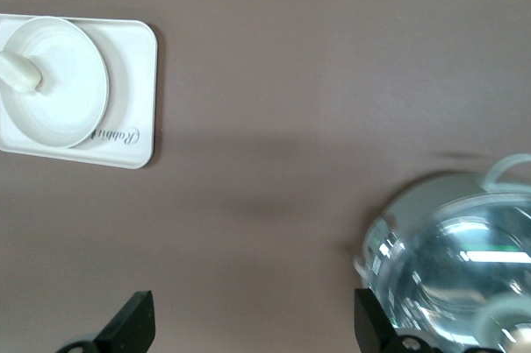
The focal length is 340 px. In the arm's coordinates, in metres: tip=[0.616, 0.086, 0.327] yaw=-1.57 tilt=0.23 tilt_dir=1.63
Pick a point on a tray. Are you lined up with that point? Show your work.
Tray: pixel (121, 142)
Spot straight below the gripper: (318, 184)
Error right in the picture ≈ -0.309 m
Error up in the picture ≈ 0.061 m
Picture right, in the arm's axes = (cos(yaw), sin(yaw)) = (cos(-1.57), sin(-1.57)) = (0.001, -1.000)
Picture up, in the arm's axes = (-sin(yaw), cos(yaw)) = (1.000, 0.001)
Move = error right * picture right + error up * picture up = -0.309 * (0.001, -1.000) + 0.061 * (1.000, 0.001) = (0.061, 0.309) m
New position = tip + move = (0.616, 0.086) + (0.061, 0.309) = (0.677, 0.395) m
Distance to move = sqrt(0.061^2 + 0.309^2) = 0.315 m
Lined up (within 0.02 m)? 0.315 >= 0.02, so no
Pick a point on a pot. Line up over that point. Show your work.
Pot: pixel (456, 263)
Spot straight below the gripper: (318, 184)
Error right in the picture ≈ 0.174 m
Error up in the picture ≈ -0.087 m
Picture right, in the arm's axes = (cos(yaw), sin(yaw)) = (cos(-1.57), sin(-1.57)) = (0.001, -1.000)
Picture up, in the arm's axes = (-sin(yaw), cos(yaw)) = (1.000, 0.001)
Move = error right * picture right + error up * picture up = 0.174 * (0.001, -1.000) + (-0.087) * (1.000, 0.001) = (-0.087, -0.174) m
New position = tip + move = (0.616, 0.086) + (-0.087, -0.174) = (0.529, -0.088) m
Distance to move = sqrt((-0.087)^2 + (-0.174)^2) = 0.195 m
Lined up before moving (within 0.02 m)? 0.195 >= 0.02, so no
